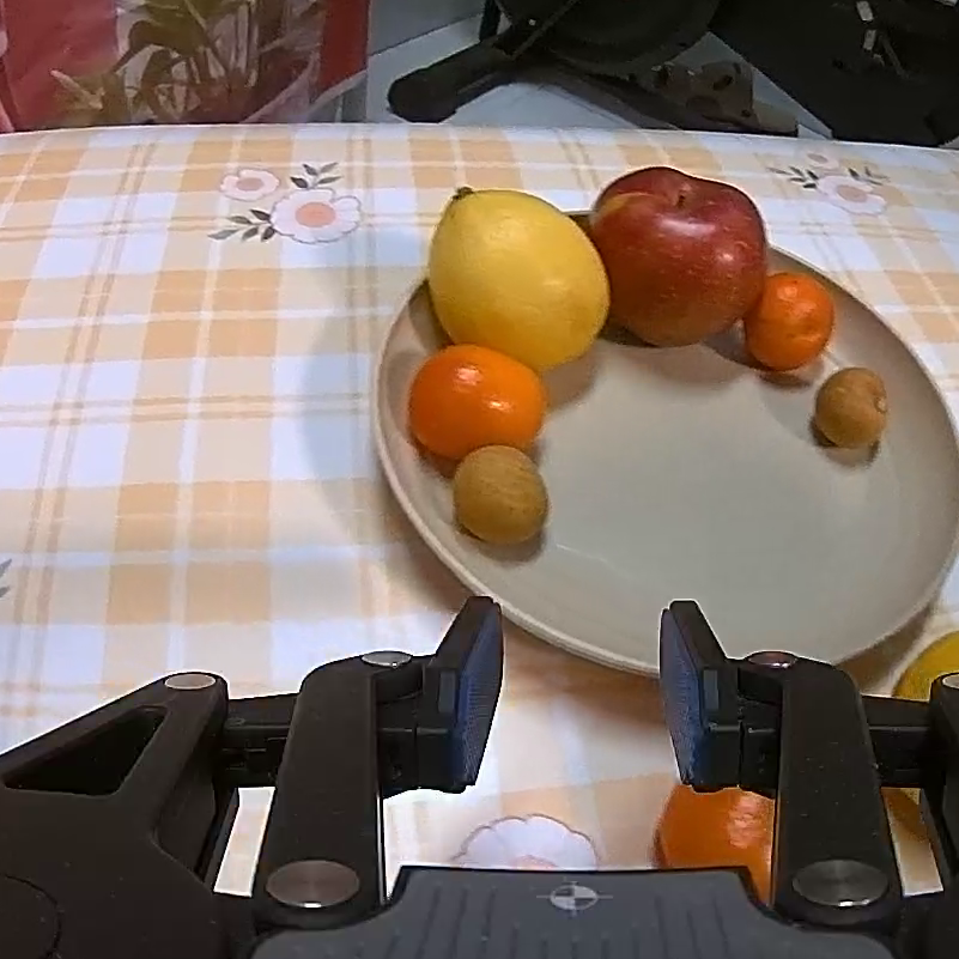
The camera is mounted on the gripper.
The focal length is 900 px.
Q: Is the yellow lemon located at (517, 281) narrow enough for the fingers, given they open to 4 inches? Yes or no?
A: yes
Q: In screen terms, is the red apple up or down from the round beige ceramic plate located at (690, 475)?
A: up
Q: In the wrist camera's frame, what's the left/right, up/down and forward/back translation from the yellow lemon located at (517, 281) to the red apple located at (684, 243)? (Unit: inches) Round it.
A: right: 2 inches, up: 1 inch, forward: 1 inch
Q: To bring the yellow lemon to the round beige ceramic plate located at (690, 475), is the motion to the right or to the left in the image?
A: right
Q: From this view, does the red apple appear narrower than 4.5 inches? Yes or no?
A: yes
